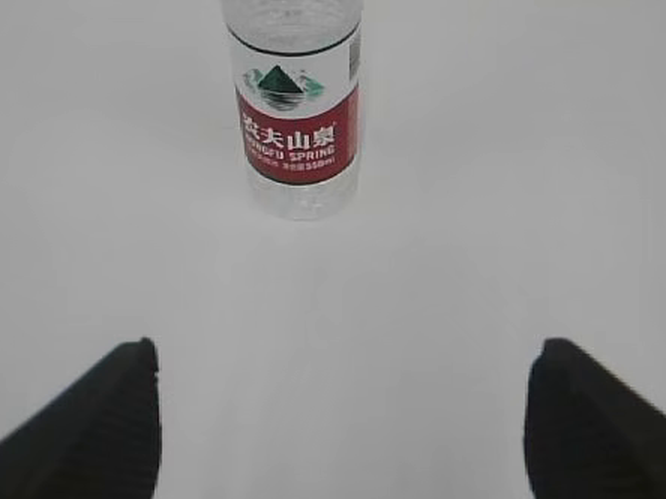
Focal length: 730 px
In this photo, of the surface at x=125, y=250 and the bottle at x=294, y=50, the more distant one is the surface at x=125, y=250.
